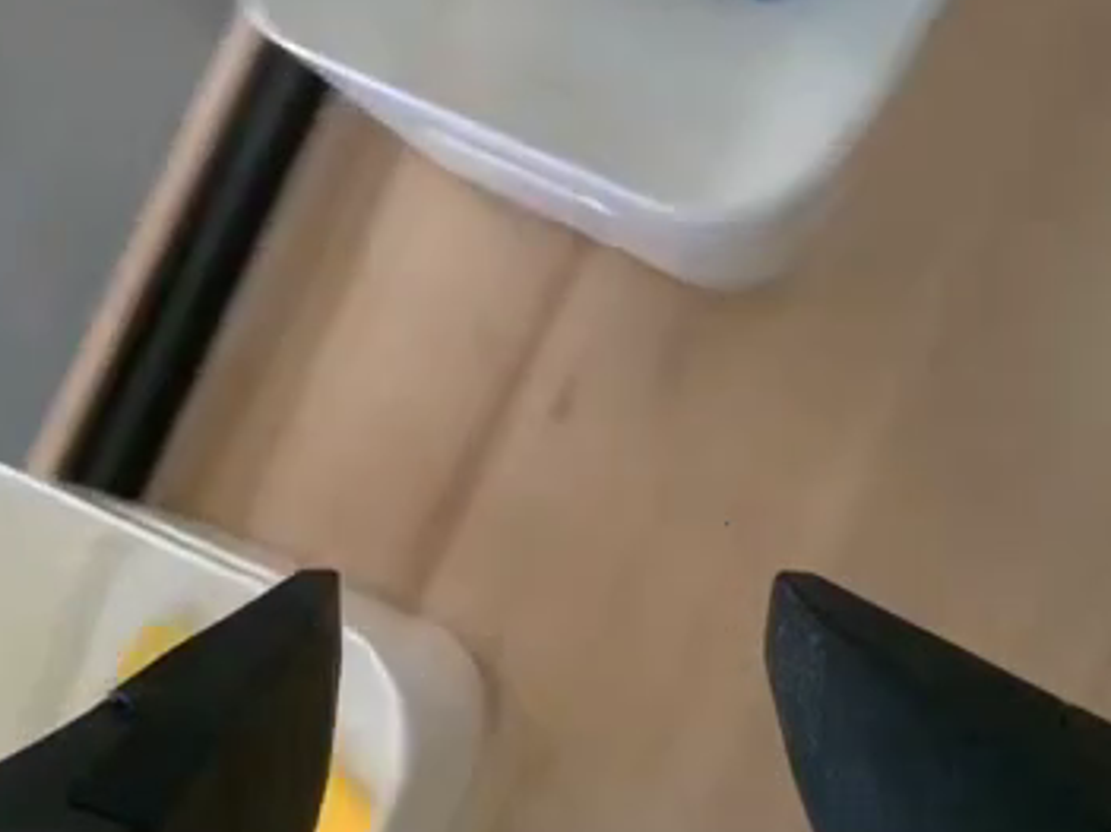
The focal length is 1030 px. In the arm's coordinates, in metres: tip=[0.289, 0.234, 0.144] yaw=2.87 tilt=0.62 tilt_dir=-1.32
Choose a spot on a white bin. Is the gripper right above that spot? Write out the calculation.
White bin: pixel (517, 7)
Where the gripper would land: (733, 629)
Gap right in the image ≈ -0.052 m
Gap up in the image ≈ 0.175 m
Image right, in the arm's axes = (cos(yaw), sin(yaw)) = (cos(2.87), sin(2.87)) = (-0.963, 0.268)
Image up, in the arm's axes = (-sin(yaw), cos(yaw)) = (-0.268, -0.963)
Move = gap right * image right + gap up * image up = -0.052 * (-0.963, 0.268) + 0.175 * (-0.268, -0.963) = (0.003, -0.182) m
New position = tip + move = (0.289, 0.234) + (0.003, -0.182) = (0.292, 0.052) m
Length of the move = sqrt(0.003^2 + (-0.182)^2) = 0.182 m
Lined up (within 0.02 m)? 0.182 >= 0.02, so no
